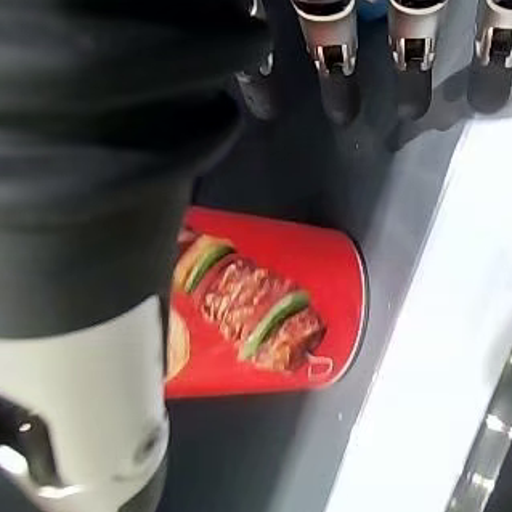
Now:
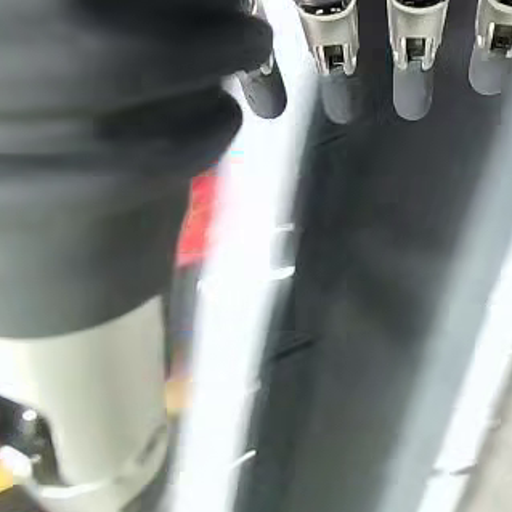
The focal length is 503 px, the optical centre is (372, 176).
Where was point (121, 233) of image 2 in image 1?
on the gripper
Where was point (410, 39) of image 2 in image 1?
on the gripper
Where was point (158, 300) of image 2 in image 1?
on the gripper
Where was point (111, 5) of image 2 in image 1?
on the gripper
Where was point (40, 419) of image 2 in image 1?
on the gripper
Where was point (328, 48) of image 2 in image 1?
on the gripper
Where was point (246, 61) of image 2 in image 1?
on the gripper
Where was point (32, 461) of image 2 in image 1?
on the gripper
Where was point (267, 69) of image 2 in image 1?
on the gripper
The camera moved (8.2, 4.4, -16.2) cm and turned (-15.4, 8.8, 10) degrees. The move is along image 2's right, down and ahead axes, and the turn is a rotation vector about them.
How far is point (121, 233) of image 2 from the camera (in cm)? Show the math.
Match in image 1: it moves with the camera, so can't triangulate
Estimated depth ≈ 5.5 cm
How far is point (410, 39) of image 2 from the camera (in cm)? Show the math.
Match in image 1: it moves with the camera, so can't triangulate
Estimated depth ≈ 14.2 cm
